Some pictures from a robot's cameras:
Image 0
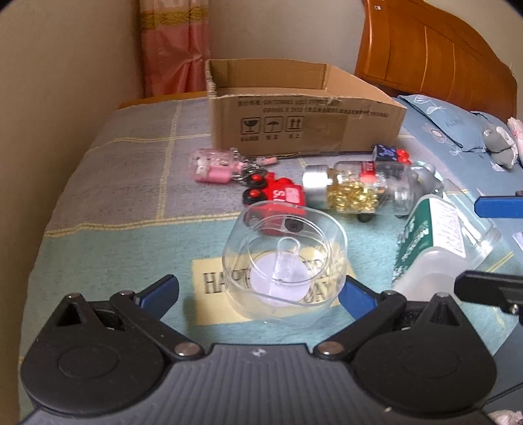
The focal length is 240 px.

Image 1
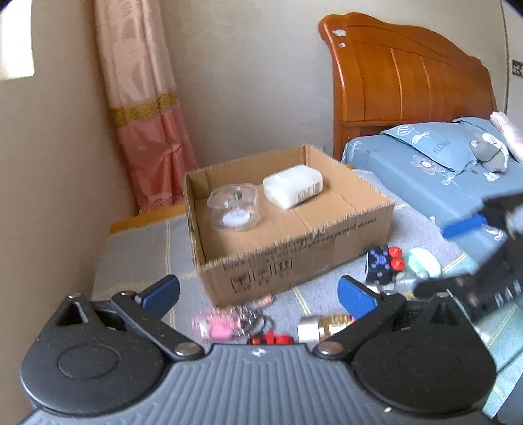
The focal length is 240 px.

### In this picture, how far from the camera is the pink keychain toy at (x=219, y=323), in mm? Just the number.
235

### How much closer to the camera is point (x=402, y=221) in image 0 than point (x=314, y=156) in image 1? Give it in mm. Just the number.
240

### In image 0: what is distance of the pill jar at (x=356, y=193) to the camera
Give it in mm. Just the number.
192

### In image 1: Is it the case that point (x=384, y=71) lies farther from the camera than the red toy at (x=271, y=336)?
yes

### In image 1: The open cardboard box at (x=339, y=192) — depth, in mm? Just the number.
405

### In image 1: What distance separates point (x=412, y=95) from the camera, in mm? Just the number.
971

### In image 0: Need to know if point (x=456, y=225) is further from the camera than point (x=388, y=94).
no

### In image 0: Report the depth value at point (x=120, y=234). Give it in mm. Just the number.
190

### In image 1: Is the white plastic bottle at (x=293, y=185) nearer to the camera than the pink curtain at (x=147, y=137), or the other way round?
white plastic bottle

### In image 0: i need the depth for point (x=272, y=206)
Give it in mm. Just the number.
170

